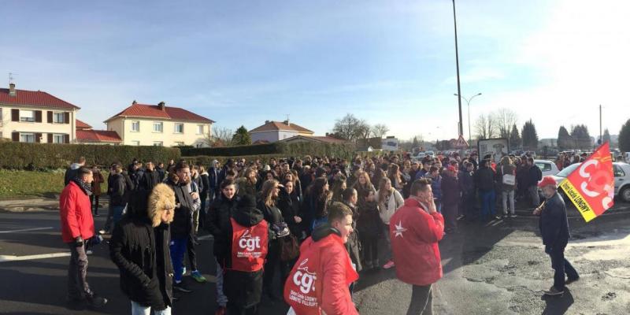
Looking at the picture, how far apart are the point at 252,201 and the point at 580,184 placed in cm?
532

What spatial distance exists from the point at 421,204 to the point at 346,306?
1.94 metres

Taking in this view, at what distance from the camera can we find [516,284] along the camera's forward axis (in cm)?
609

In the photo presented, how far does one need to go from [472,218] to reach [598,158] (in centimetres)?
556

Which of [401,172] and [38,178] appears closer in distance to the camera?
[401,172]

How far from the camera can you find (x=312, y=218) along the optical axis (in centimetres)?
656

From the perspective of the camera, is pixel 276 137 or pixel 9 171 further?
pixel 276 137

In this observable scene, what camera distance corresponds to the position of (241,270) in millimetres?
3869

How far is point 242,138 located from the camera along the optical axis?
159ft

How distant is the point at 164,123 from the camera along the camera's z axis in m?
56.1

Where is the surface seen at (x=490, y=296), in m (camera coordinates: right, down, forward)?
(2.52, 2.00, 5.63)

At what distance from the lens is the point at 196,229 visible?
951 centimetres

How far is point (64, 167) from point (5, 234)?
531 inches

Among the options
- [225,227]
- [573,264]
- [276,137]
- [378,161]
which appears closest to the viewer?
[225,227]

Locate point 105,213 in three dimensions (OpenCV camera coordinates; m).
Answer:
(-7.35, 1.97, 13.71)

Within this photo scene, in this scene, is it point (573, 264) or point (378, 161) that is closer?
point (573, 264)

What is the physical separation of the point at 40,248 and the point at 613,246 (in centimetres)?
1223

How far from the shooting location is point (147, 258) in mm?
3387

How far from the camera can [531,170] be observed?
13.0 metres

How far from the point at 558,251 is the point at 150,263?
545cm

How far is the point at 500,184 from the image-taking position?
12.1 metres

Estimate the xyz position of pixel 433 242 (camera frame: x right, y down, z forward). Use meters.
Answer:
(1.25, 0.89, 4.12)

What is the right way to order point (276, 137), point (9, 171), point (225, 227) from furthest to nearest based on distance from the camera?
point (276, 137) > point (9, 171) > point (225, 227)
